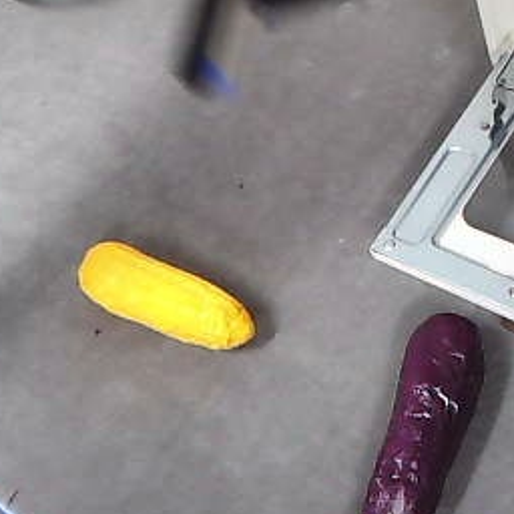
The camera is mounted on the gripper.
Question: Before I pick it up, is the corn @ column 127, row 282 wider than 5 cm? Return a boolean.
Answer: False

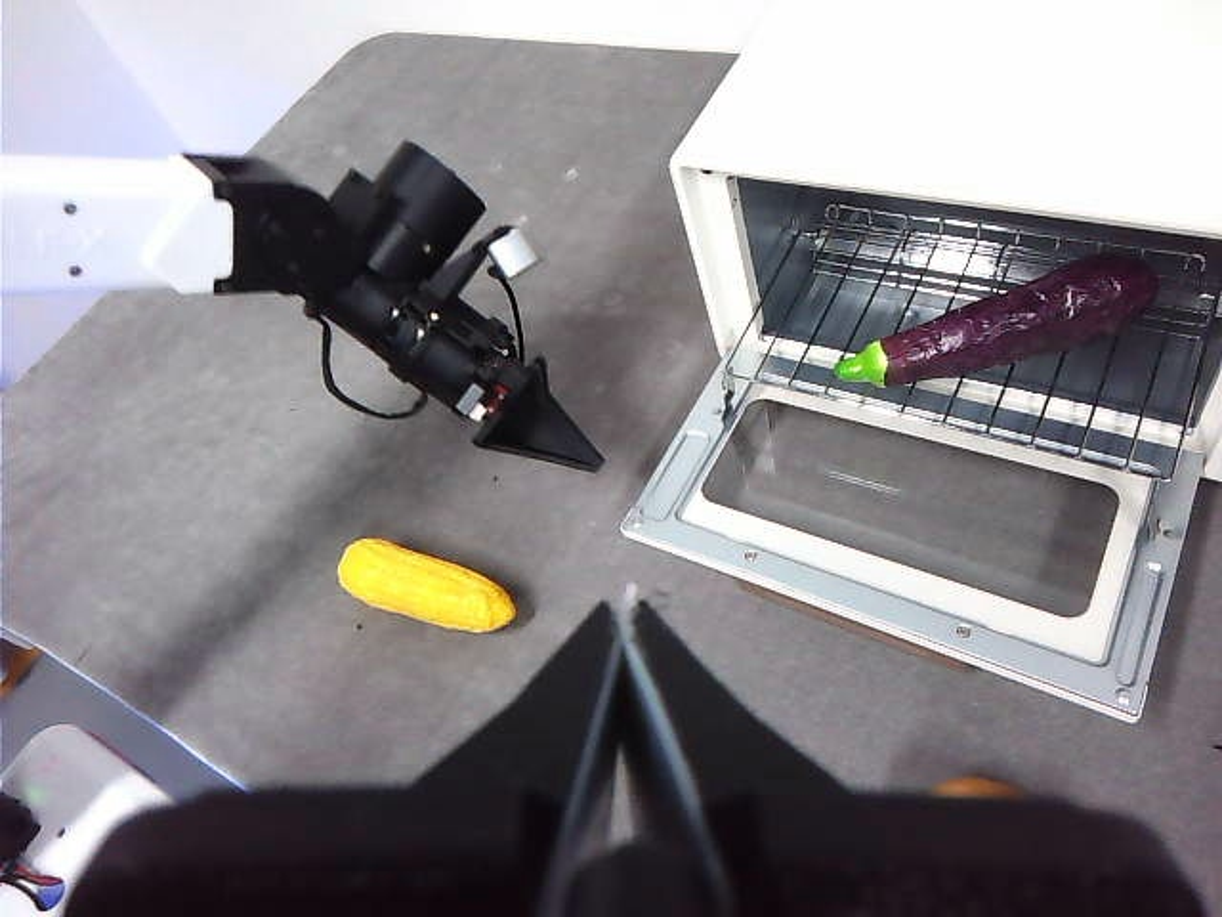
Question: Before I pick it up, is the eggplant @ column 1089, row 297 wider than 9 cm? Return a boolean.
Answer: False

